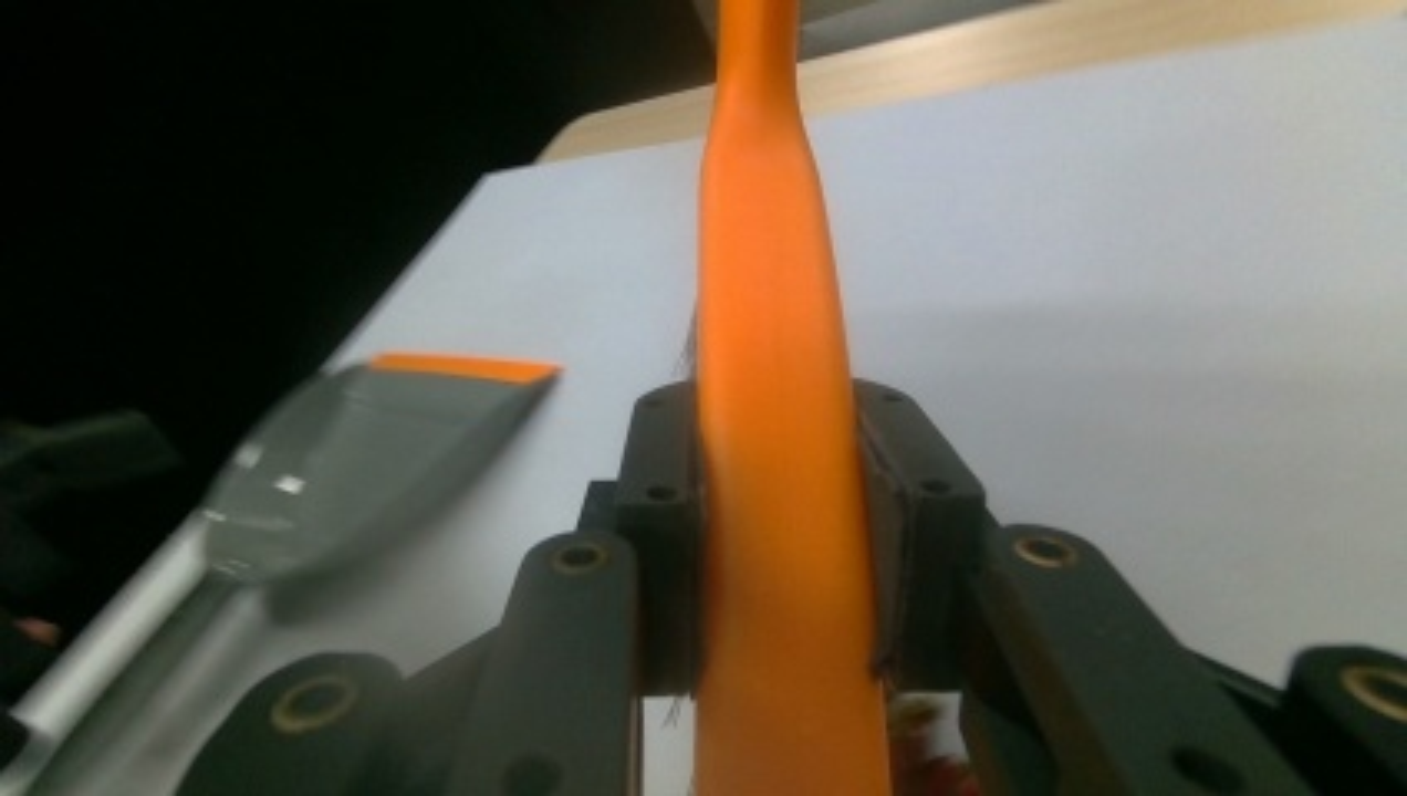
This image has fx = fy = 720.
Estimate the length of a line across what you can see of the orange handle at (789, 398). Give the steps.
Physical span ~ 1.9 cm
Endpoints: (701, 398), (851, 398)
Apparent span = 851 - 701 = 150 px
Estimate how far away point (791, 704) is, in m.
0.08
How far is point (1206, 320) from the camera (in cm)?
19.6
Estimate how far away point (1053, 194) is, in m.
0.25
